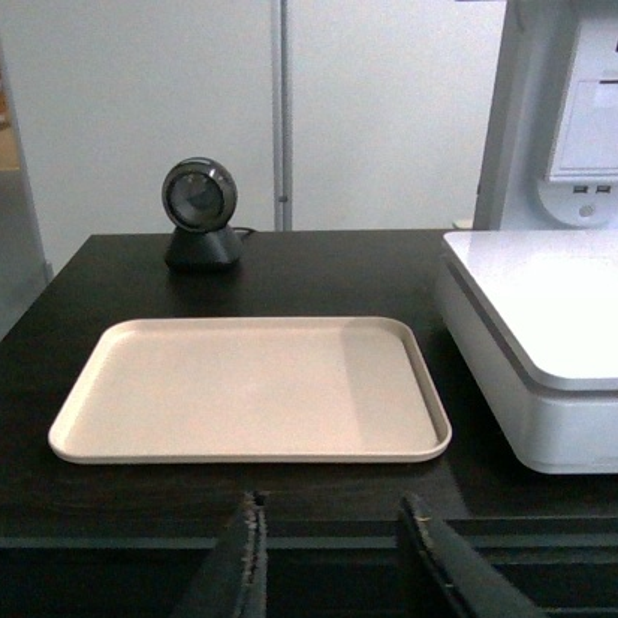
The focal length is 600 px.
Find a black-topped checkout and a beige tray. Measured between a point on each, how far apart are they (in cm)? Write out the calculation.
Black-topped checkout: pixel (32, 567), depth ~ 40.9 cm
Beige tray: pixel (271, 388), depth ~ 52.2 cm
Gap in the image plane ~ 20.2 cm
Depth gap = 52.2 - 40.9 = 11.3 cm
Distance = sqrt(gap in the image plane**2 + depth gap**2) = sqrt(20.2**2 + 11.3**2) = 23.1 cm
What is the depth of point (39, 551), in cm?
40.3
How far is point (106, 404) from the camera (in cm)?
50.6
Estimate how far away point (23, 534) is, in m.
0.40
